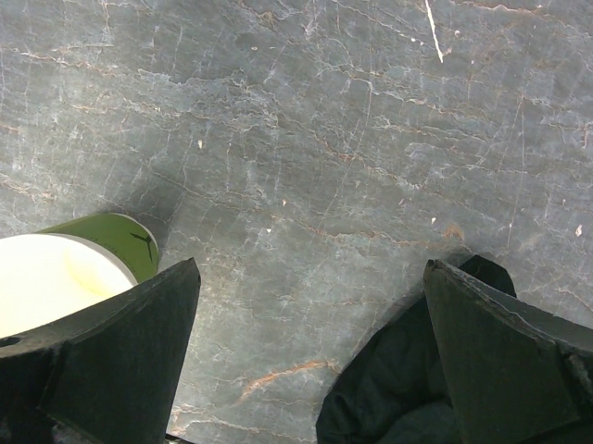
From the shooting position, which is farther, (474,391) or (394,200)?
(394,200)

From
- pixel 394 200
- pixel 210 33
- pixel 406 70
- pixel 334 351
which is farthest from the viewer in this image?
pixel 334 351

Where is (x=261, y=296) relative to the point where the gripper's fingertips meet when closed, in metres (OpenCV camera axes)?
(-0.032, 0.042, 0.169)

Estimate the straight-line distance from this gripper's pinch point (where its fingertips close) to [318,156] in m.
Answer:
0.163

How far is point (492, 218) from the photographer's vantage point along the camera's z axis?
1.086 feet

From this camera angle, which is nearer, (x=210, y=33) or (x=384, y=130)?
(x=210, y=33)

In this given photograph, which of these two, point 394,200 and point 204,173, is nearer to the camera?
point 204,173

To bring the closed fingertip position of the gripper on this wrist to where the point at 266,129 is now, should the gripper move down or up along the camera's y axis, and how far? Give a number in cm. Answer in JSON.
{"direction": "up", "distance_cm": 8.4}

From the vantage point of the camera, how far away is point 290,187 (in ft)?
0.985

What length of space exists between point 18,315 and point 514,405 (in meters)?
0.226

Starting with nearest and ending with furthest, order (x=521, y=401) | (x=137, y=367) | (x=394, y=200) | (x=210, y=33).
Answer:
(x=521, y=401), (x=137, y=367), (x=210, y=33), (x=394, y=200)

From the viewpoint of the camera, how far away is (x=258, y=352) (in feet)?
1.083

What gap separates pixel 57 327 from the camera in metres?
0.086

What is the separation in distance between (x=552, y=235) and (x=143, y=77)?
354 mm

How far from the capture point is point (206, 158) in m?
0.287

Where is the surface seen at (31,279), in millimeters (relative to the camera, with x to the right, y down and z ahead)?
(-134, 29, 208)

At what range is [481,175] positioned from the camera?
32.0 cm

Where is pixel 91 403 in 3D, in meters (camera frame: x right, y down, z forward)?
(-0.040, 0.036, 0.080)

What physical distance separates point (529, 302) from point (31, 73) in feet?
1.411

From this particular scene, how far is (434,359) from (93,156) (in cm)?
28.3

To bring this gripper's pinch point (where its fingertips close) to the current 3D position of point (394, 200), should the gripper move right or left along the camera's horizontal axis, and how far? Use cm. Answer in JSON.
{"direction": "right", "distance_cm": 7.2}

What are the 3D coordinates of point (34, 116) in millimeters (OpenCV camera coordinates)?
(-169, -69, 266)

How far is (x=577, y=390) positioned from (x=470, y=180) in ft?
0.929

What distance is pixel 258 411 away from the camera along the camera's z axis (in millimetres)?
344

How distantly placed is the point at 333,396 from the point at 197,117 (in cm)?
24.3

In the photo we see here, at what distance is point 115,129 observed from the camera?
0.274 meters

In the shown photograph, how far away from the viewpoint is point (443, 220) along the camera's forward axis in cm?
32.5
